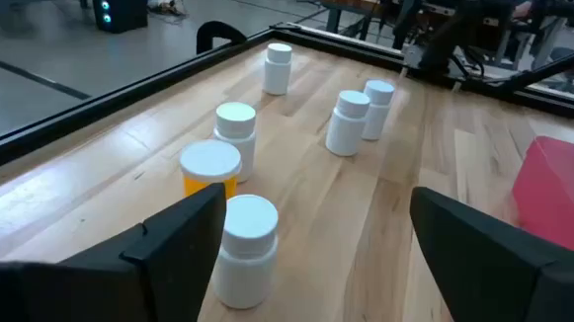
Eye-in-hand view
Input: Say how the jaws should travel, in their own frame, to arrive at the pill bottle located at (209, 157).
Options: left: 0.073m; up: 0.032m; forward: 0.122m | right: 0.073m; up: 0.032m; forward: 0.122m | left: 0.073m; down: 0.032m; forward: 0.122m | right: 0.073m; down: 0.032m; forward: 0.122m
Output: left: 0.073m; down: 0.032m; forward: 0.122m
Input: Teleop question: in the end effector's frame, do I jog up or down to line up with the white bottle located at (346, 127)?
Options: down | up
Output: down
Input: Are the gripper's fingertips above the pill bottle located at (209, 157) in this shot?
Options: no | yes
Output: no
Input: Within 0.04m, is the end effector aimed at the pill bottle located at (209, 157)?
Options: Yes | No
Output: No
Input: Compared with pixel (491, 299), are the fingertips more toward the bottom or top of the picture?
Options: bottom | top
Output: top
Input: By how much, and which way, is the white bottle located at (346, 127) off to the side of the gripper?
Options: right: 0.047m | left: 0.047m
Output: right: 0.047m
